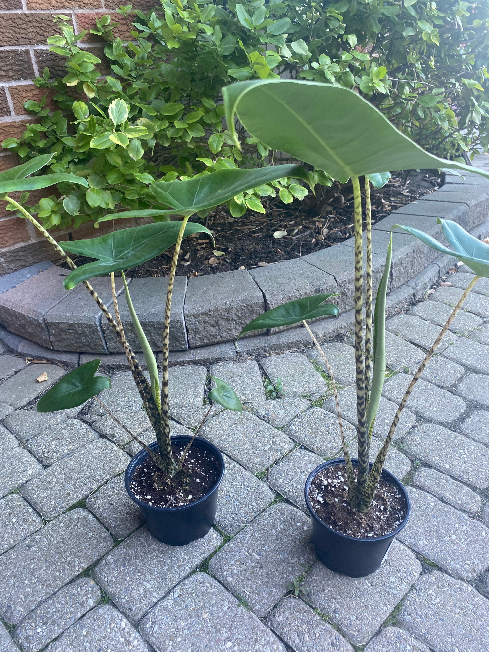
The stone block at x=141, y=568 further away than the red brick at x=30, y=95? (yes/no) no
The spot at x=447, y=477 or the black plastic pot at x=347, y=546, which one's closer? the black plastic pot at x=347, y=546
Find the depth of the large green leaf at x=210, y=188. approximately 73.5 cm
depth from camera for the green arrow-shaped leaf at x=124, y=248 approximately 75.5 cm
Please estimate how far the stone block at x=141, y=568 lies from the black plastic pot at x=347, y=546. approximately 33.6 cm
